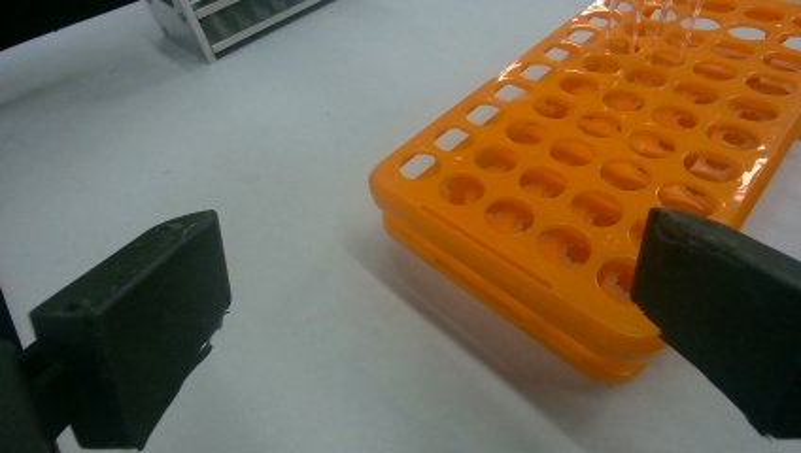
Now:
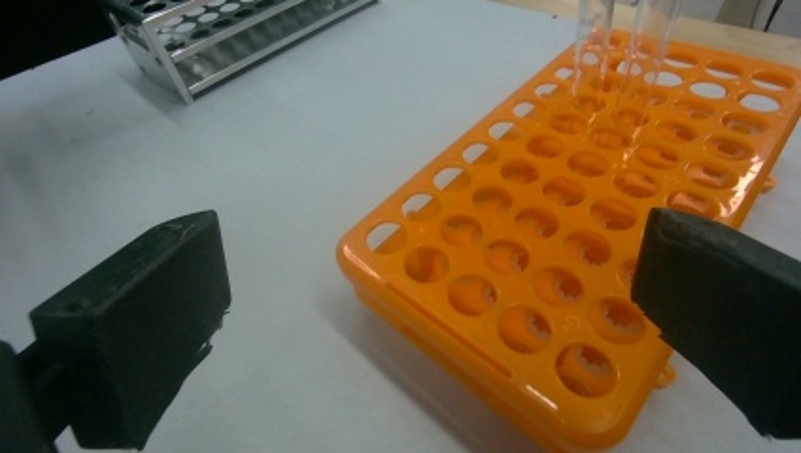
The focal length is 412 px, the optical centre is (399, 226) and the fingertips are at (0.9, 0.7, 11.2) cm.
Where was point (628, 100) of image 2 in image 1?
[664, 43]
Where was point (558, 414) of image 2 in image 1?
[600, 319]
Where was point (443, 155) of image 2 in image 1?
[475, 93]
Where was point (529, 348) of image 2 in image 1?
[569, 264]
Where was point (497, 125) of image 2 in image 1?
[529, 67]
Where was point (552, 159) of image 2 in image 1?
[586, 96]
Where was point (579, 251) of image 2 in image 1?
[616, 178]
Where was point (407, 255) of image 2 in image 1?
[441, 182]
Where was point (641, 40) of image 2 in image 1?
out of view
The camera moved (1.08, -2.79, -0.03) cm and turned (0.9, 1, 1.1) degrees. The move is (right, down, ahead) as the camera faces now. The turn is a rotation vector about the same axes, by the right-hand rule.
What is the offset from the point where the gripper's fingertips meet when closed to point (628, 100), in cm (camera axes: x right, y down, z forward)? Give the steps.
Same point in image 1: (664, 43)
Lens distortion: small
Without the rotation = (664, 43) rotated by (-0.9, -1, -1.1) degrees = (649, 48)
Disparity in y = 48 − 100 = -52 px
Pixels from centre = 48 − 226 = -178 px
Depth = (focal length × move down − pixels from centre × move ahead) / disparity = (412 × (-2.79) − (-178) × (-0.03)) / (-52) = (-1149.48 − 5.34) / (-52) = -1154.82 / (-52) = 22.2 cm
Right of the camera = (x − centre x) × depth / focal length = (628 − 399) × 22.2 / 412 = 12.3 cm
Down from the camera = (y − centre y) × depth / focal length = (100 − 226) × 22.2 / 412 = -6.8 cm
From the fingertips = (right, down, depth) − fingertips = (12.3, -6.8, 22.2) − (0.9, 0.7, 11.2) = (11.4, -7.5, 11.0) cm
Is that point where the fingertips would close? no
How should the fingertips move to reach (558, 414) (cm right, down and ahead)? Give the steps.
Same point in image 1: (600, 319)
Lens distortion: small
Without the rotation = (600, 319) rotated by (-0.9, -1, -1.1) degrees = (594, 321)
Disparity in y = 321 − 414 = -93 px
Pixels from centre = 321 − 226 = 95 px
Depth = (focal length × move down − pixels from centre × move ahead) / disparity = (412 × (-2.79) − 95 × (-0.03)) / (-93) = (-1149.48 − (-2.85)) / (-93) = -1146.63 / (-93) = 12.3 cm
Right of the camera = (x − centre x) × depth / focal length = (558 − 399) × 12.3 / 412 = 4.7 cm
Down from the camera = (y − centre y) × depth / focal length = (414 − 226) × 12.3 / 412 = 5.6 cm
From the fingertips = (right, down, depth) − fingertips = (4.7, 5.6, 12.3) − (0.9, 0.7, 11.2) = (3.8, 4.9, 1.1) cm
Is that point where the fingertips would close? no
